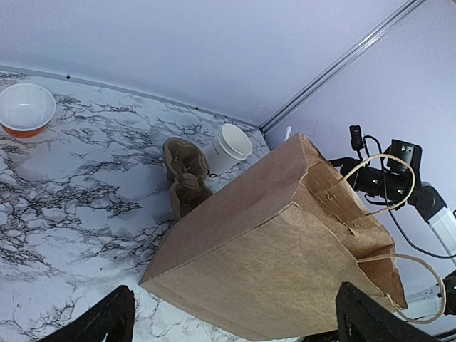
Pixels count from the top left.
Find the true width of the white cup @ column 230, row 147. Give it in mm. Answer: roughly 107 mm
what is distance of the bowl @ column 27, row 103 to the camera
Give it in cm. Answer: roughly 31.7 cm
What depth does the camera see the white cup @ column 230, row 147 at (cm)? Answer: roughly 49.5 cm
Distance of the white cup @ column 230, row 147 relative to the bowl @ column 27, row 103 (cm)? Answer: roughly 42.0 cm
